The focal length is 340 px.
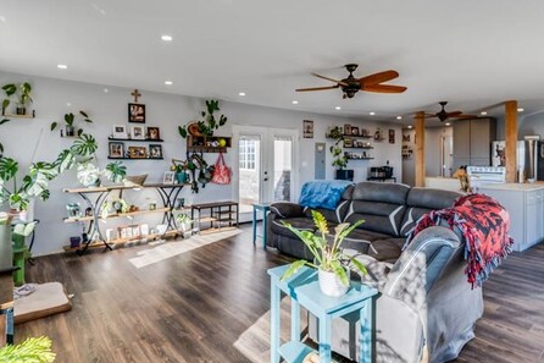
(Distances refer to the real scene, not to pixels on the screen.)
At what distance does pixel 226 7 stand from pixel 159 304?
2677 mm

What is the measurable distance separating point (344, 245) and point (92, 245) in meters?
3.65

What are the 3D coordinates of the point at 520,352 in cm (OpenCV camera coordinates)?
(175, 120, 241)

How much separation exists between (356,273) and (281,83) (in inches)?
130

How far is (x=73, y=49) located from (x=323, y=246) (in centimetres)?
324

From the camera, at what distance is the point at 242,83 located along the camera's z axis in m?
4.92

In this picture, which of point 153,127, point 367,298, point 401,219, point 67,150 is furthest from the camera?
point 153,127

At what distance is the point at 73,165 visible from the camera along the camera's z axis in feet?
16.2

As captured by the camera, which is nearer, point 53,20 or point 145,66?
point 53,20

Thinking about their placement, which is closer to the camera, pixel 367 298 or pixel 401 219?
pixel 367 298

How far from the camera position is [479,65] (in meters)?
3.85

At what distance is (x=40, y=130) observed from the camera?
4.71 m

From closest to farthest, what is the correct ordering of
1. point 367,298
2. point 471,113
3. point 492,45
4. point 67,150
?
1. point 367,298
2. point 492,45
3. point 67,150
4. point 471,113

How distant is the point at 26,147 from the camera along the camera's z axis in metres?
4.64

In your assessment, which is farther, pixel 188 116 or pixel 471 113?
pixel 471 113

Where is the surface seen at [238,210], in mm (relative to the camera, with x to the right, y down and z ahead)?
(-637, 544, 6557)

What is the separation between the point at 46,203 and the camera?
484 centimetres

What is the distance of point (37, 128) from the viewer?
469cm

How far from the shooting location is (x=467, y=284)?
2.48 metres

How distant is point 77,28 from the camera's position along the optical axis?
289 cm

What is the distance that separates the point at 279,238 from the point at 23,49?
12.1ft

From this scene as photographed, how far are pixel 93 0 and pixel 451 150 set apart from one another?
10.5 m

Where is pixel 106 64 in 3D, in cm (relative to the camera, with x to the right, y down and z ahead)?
(-196, -140, 396)
